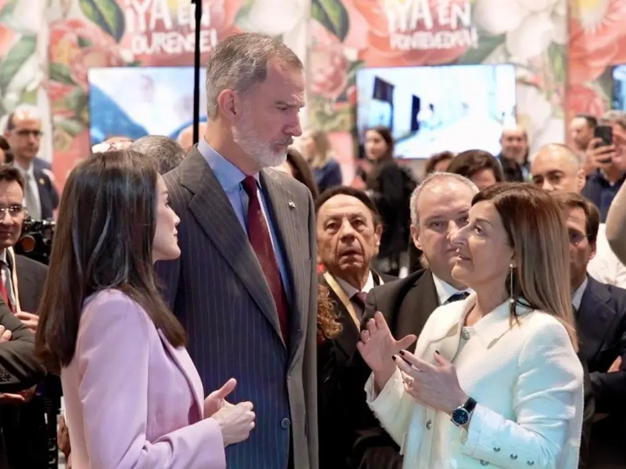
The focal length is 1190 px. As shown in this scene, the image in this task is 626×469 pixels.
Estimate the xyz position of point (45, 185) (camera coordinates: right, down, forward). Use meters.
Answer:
(-2.02, -0.37, 9.01)

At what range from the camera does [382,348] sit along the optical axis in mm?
3071

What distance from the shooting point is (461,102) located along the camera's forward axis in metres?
11.8

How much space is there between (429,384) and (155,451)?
32.2 inches

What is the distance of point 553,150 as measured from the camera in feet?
21.0

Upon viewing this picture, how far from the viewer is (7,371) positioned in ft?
11.9

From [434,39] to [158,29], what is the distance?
2797 millimetres

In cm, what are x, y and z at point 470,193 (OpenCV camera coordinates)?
(53, -14, 400)

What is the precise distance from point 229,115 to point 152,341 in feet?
2.80

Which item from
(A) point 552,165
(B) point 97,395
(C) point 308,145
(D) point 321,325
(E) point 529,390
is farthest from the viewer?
(C) point 308,145

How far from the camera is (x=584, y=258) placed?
4.38 metres

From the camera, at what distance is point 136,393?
2.27 metres

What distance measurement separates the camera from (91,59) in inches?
477

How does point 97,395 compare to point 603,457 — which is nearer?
point 97,395

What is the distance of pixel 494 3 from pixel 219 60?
904 centimetres

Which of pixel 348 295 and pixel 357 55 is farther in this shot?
pixel 357 55

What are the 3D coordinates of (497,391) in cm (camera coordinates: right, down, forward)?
(45, 39, 293)

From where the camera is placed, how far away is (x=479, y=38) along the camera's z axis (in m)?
11.8

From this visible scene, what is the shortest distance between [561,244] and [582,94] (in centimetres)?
888

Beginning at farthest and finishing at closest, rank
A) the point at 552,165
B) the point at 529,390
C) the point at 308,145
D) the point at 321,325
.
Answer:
the point at 308,145 > the point at 552,165 > the point at 321,325 > the point at 529,390

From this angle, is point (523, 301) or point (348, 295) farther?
point (348, 295)

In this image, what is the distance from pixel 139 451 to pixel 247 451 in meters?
0.68

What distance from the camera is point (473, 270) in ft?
9.94
